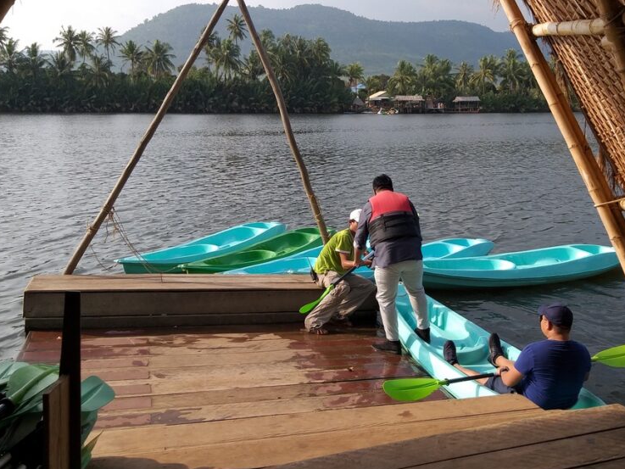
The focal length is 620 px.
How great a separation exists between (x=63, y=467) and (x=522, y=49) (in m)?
4.09

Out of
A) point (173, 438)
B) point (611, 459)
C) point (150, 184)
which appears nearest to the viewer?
point (611, 459)

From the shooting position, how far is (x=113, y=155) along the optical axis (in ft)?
121

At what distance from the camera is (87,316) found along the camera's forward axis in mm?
6720

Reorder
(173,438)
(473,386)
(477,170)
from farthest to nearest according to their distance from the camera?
(477,170) → (473,386) → (173,438)

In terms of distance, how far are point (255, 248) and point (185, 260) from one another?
4.79ft

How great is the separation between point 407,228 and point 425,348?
123 centimetres

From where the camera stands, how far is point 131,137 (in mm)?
48624

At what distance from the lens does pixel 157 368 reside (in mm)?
5848

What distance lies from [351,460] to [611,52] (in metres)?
2.59

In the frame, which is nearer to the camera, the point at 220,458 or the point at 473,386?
the point at 220,458

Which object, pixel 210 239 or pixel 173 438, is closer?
pixel 173 438

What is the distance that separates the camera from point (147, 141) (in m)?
8.78

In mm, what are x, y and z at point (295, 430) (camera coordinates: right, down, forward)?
(-97, 1161, 3757)

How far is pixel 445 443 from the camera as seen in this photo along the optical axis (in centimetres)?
293

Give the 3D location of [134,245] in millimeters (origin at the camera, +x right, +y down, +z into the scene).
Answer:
(-4735, 280, 16820)

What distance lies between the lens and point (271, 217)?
824 inches

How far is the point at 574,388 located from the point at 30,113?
279 feet

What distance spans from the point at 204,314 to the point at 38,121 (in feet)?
215

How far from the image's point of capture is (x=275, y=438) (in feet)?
11.7

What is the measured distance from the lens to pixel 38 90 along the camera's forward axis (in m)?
77.9

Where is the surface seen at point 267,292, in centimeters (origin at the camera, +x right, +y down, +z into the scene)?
(-50, 65, 709)

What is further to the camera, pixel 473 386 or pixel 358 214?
pixel 358 214
